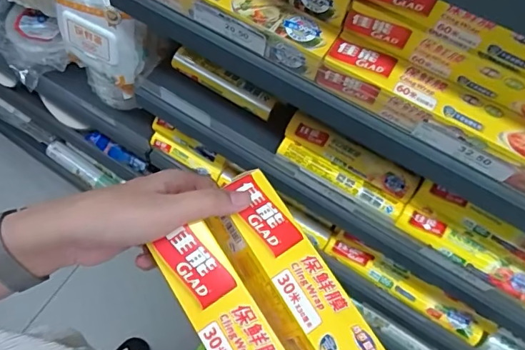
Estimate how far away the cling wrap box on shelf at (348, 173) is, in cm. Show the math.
Opposite edges: (285, 129), (409, 201)
Actual size ≈ 21.8 cm
Apparent size = √((409 - 285)² + (201 - 129)²) = 143 px
Focal length ≈ 460 px
Depth = focal length × actual size / apparent size = 460 × 21.8 / 143 = 70.1 cm
